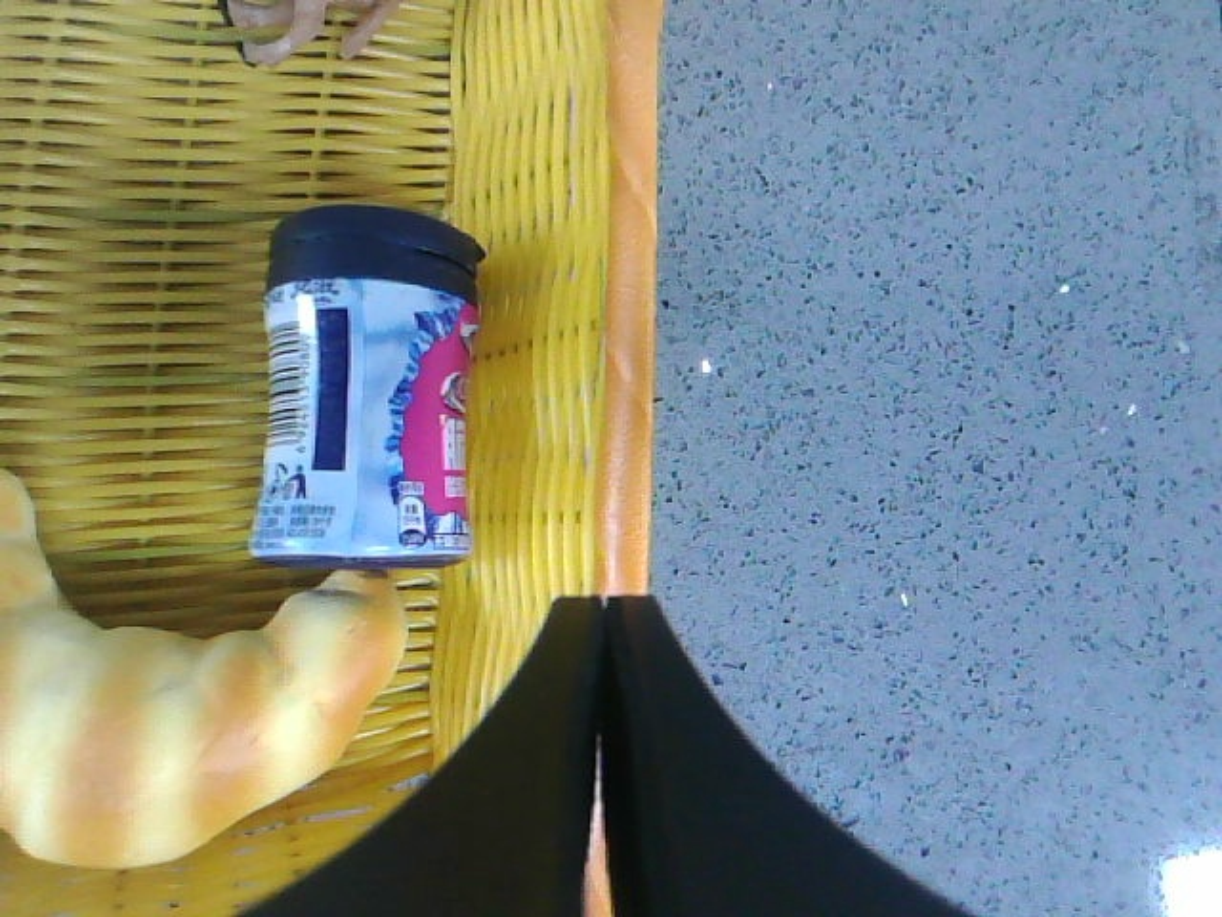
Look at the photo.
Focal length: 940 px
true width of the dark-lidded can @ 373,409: 4.3 cm
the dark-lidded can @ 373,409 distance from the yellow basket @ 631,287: 6.2 cm
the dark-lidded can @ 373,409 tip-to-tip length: 7.9 cm
